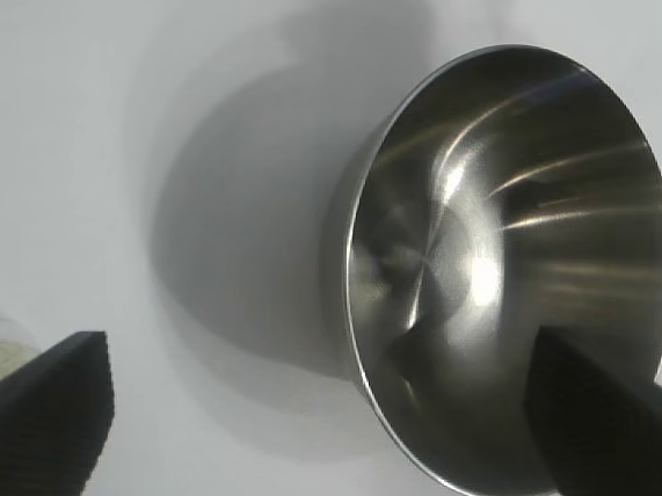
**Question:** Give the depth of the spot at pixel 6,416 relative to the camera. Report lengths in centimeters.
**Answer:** 8.7 cm.

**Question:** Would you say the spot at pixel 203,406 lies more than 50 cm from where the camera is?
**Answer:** No.

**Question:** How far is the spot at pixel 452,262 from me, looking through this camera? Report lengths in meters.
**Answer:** 0.347 m.

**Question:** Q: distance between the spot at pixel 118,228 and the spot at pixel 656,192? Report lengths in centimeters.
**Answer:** 26.7 cm.

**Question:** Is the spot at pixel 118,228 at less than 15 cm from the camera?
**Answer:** No.

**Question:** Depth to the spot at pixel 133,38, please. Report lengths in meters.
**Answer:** 0.300 m.

